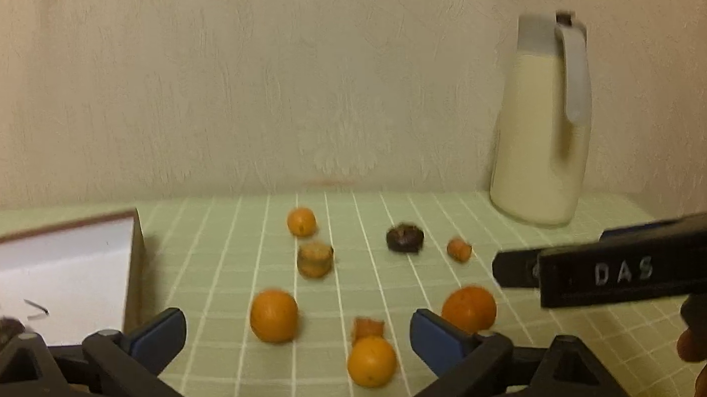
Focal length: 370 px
Operator: To move the view from the small dark round fruit at <404, 238> over to the small smooth orange fruit at <274, 309>, should the camera pan right or left?
Options: left | right
Robot: left
Operator: Dragging the box at <69, 281> to the right in the image: away from the centre or toward the centre?
Options: toward the centre | away from the centre
Robot: toward the centre
Operator: To approach the small smooth orange fruit at <274, 309> from the side facing the small dark round fruit at <404, 238>, do I come in from the left or right, in the camera view?
Options: right | left
Robot: right
